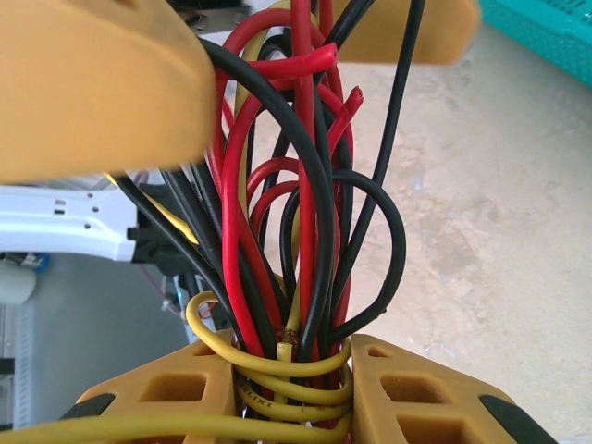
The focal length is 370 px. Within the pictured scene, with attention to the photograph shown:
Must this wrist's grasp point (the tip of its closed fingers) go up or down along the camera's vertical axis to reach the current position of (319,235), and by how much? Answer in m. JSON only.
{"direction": "up", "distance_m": 0.031}

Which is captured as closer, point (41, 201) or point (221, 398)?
point (221, 398)

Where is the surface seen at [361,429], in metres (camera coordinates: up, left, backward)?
(-0.039, -0.012, -0.067)

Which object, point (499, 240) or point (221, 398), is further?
point (499, 240)

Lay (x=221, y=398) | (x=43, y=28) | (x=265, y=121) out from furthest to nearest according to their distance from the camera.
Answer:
(x=265, y=121) → (x=221, y=398) → (x=43, y=28)

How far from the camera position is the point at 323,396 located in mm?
74

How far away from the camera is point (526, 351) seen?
30.4 centimetres

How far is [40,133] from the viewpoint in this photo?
0.141 feet

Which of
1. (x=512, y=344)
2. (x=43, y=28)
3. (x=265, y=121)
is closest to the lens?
(x=43, y=28)

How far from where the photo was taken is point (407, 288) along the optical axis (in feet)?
1.207

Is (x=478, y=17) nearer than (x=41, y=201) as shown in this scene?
Yes

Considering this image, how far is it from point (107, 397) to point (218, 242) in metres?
0.034

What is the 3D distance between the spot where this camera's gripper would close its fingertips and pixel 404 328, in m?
0.293

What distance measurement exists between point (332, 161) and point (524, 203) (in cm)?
32.3

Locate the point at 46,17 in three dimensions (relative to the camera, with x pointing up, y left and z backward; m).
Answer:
(0.021, 0.025, -0.037)

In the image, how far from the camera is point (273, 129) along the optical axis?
20.95 inches

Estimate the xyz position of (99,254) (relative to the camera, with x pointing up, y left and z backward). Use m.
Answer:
(-0.034, 0.191, -0.356)

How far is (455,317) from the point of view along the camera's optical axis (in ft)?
1.109

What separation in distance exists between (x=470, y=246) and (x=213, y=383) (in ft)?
1.115

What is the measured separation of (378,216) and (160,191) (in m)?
0.235

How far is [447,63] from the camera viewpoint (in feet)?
0.382

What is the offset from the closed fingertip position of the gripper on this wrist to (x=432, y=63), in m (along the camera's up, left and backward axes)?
(0.085, -0.045, -0.024)

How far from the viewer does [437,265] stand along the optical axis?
361mm

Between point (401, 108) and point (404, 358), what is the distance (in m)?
0.412

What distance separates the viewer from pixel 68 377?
57.8 cm

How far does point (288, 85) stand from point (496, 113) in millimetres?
387

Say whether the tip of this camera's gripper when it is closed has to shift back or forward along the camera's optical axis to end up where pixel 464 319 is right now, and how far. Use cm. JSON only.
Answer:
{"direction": "forward", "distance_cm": 24.0}
